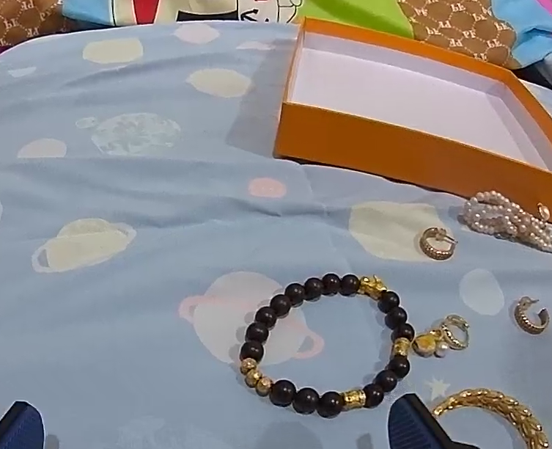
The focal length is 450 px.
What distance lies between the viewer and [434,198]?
23.6 centimetres

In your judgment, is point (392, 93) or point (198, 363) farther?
point (392, 93)

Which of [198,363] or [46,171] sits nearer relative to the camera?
[198,363]

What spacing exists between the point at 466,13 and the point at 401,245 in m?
0.449

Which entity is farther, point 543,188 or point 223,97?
point 223,97

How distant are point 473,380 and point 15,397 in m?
0.165

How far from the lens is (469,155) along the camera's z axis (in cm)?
22.4

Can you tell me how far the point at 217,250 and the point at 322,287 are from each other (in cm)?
4.7

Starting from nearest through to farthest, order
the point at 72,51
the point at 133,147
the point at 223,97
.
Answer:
the point at 133,147 < the point at 223,97 < the point at 72,51

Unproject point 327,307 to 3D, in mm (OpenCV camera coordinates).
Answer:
(20, 32, 173)

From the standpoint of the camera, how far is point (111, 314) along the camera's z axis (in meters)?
0.155

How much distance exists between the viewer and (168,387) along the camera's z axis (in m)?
0.137

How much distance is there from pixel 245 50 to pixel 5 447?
13.82 inches

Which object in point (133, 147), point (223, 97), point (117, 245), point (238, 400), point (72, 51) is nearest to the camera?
point (238, 400)

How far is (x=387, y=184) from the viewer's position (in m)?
0.239

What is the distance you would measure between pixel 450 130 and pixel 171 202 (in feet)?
0.710

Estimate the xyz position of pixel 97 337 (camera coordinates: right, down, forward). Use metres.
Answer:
(-0.063, 0.039, 0.147)

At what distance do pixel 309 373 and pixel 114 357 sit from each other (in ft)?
0.221

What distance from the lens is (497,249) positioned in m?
0.214

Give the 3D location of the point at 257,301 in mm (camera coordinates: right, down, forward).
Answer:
(-7, 29, 169)

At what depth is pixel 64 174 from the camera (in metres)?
0.213

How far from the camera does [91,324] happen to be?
150 mm

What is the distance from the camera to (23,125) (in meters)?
0.245
